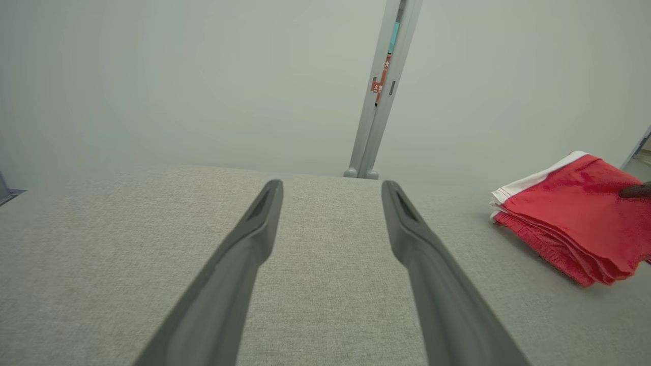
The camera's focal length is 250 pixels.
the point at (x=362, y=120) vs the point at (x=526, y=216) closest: The point at (x=526, y=216)
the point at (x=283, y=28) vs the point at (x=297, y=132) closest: The point at (x=283, y=28)
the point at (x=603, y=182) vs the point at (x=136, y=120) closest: The point at (x=603, y=182)
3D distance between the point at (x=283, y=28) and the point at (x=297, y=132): 24.7 cm
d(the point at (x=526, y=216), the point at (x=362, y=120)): 44.8 cm
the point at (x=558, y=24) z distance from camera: 59.6 cm
